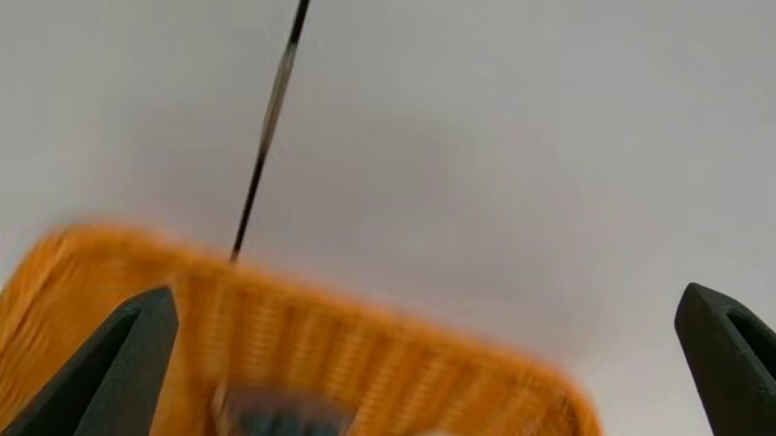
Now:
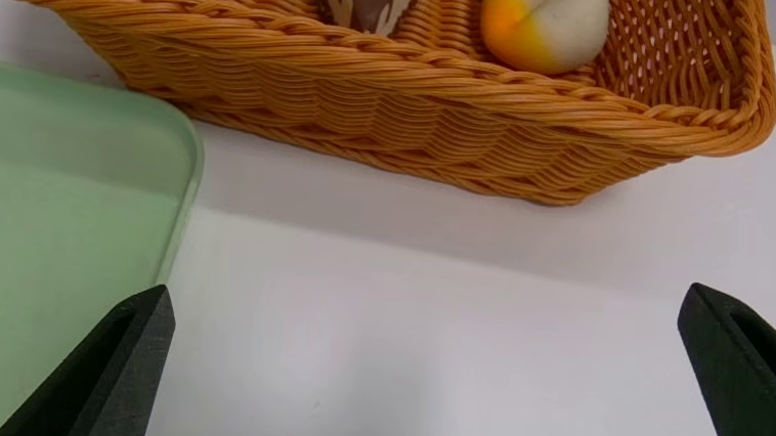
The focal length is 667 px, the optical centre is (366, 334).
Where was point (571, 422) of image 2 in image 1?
out of view
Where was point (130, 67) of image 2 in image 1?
out of view
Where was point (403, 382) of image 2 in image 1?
out of view
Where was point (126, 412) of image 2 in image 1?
on the gripper
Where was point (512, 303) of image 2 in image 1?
out of view
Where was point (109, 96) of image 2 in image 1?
out of view
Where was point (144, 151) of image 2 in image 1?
out of view
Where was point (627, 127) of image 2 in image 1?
out of view
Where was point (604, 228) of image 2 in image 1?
out of view
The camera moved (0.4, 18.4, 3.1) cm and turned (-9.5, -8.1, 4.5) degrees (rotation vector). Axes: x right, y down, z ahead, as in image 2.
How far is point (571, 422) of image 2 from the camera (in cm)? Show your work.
Same point in image 1: out of view, so can't triangulate
Depth by eye ≈ 27.0 cm
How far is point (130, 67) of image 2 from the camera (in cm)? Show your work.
Same point in image 1: out of view, so can't triangulate
Depth by eye ≈ 27.0 cm
